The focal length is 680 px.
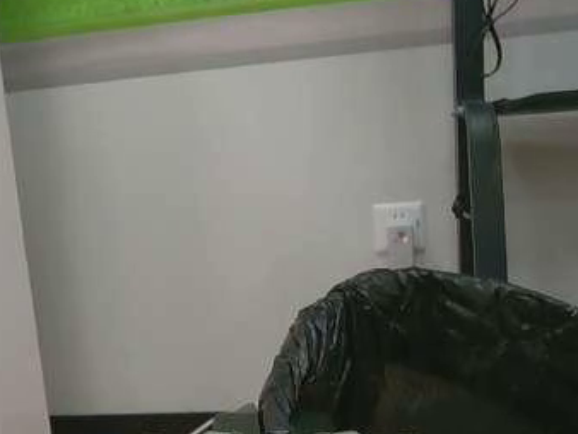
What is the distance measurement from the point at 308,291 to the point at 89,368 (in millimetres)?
454

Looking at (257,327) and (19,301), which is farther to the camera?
(257,327)

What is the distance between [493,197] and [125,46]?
67.3cm

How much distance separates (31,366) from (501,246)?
2.252ft

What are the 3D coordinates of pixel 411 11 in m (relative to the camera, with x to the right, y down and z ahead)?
(0.196, -0.333, 1.144)

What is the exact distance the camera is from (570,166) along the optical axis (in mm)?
1158

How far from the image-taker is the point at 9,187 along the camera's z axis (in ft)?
3.062

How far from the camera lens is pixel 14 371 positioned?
0.898 m

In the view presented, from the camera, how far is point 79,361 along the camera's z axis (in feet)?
4.144

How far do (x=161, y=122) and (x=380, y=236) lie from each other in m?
0.433

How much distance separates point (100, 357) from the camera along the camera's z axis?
4.134ft

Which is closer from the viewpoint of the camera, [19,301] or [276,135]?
[19,301]

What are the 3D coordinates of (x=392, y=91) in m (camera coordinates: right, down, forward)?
(0.170, -0.207, 1.162)

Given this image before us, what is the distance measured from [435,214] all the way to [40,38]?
2.491 feet

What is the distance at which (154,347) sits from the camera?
4.095ft

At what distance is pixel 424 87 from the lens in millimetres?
1158

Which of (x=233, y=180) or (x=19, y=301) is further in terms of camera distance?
(x=233, y=180)

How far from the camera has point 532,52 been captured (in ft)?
3.744

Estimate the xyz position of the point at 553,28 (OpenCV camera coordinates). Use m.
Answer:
(0.419, -0.299, 1.134)

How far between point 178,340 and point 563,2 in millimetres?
867

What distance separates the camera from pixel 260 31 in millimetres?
1164
